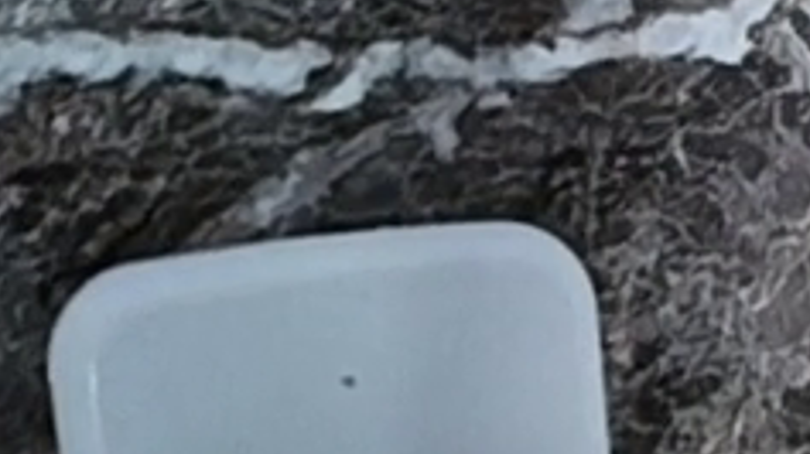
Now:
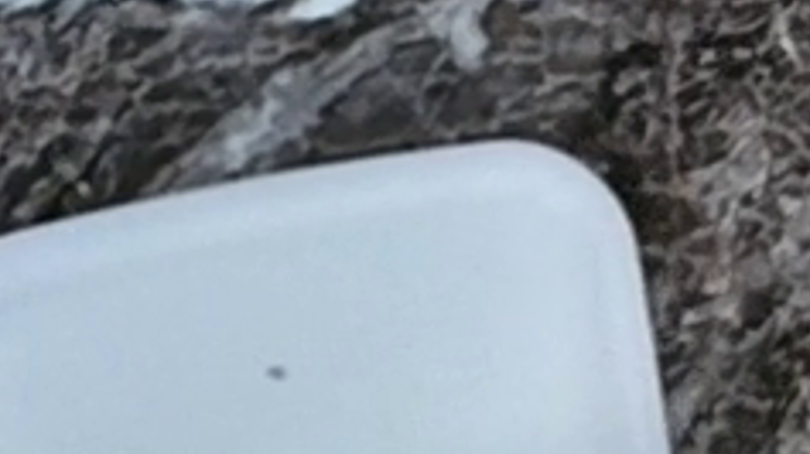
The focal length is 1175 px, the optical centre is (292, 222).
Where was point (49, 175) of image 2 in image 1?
[113, 220]
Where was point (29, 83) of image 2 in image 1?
[100, 144]
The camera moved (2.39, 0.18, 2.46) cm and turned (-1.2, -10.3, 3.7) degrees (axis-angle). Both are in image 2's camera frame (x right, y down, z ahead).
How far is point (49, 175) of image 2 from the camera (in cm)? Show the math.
Match in image 1: (113, 220)
Lens distortion: small
Without the rotation = (113, 220) rotated by (1.2, 10.3, -3.7) degrees = (325, 200)
Shift in x = 325 − 49 = 276 px
Pixels from centre = 325 − 292 = 33 px
Depth = (focal length × move right − pixels from centre × move ahead) / shift = (1175 × 2.39 − 33 × 2.46) / 276 = (2808.25 − 81.18) / 276 = 2727.07 / 276 = 9.9 cm
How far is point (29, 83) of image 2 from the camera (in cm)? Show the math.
Match in image 1: (100, 144)
Lens distortion: small
Without the rotation = (100, 144) rotated by (1.2, 10.3, -3.7) degrees = (307, 126)
Shift in x = 307 − 29 = 278 px
Pixels from centre = 307 − 292 = 15 px
Depth = (focal length × move right − pixels from centre × move ahead) / shift = (1175 × 2.39 − 15 × 2.46) / 278 = (2808.25 − 36.9) / 278 = 2771.35 / 278 = 10.0 cm
